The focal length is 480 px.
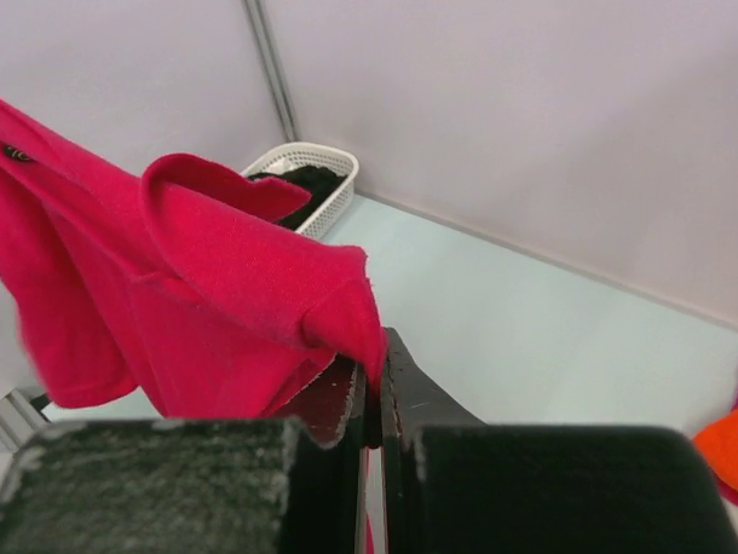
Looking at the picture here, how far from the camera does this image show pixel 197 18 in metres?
0.838

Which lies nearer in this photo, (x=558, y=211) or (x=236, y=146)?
(x=558, y=211)

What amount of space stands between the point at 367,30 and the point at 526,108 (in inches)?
11.76

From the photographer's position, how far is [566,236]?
805 mm

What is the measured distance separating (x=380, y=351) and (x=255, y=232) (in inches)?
2.06

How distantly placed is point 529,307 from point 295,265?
0.711m

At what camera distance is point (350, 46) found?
83.2cm

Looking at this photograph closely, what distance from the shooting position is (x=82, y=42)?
717mm

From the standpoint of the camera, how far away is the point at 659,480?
30mm

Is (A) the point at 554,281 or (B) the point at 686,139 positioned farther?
(A) the point at 554,281

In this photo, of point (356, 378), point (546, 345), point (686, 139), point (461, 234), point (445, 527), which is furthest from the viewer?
point (461, 234)

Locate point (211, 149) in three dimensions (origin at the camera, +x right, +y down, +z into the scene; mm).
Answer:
(-319, -257, 962)

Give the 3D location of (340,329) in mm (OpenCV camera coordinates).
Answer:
(-7, 13, 116)

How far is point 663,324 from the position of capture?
0.717 metres

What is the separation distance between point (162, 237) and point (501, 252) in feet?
2.608

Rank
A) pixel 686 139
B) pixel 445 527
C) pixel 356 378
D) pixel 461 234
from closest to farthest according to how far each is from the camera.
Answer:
pixel 445 527, pixel 356 378, pixel 686 139, pixel 461 234

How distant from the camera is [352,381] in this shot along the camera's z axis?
0.098 m

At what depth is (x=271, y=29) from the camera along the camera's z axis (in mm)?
924

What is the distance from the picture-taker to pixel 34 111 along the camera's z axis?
702mm

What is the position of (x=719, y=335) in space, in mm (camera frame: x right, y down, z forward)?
(525, 88, 689)

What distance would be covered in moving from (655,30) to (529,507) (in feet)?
2.194

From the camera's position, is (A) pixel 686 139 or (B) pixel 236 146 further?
(B) pixel 236 146

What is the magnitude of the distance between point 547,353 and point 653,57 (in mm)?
417
